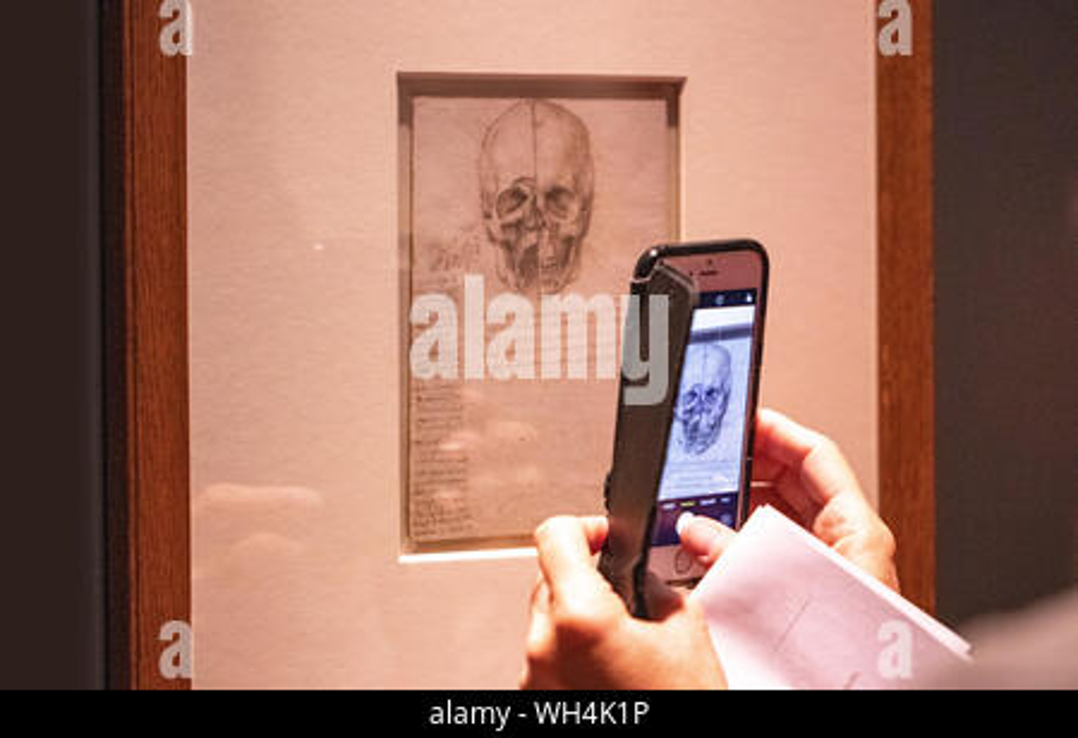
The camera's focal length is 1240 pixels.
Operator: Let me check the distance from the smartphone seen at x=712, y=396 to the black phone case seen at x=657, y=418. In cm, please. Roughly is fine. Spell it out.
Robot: Ten centimetres.
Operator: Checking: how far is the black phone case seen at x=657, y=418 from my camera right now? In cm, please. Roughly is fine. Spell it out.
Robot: Forty-three centimetres.
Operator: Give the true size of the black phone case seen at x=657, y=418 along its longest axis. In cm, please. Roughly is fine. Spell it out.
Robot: Thirteen centimetres.
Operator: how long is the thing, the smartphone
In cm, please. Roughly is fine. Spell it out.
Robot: Fifteen centimetres.
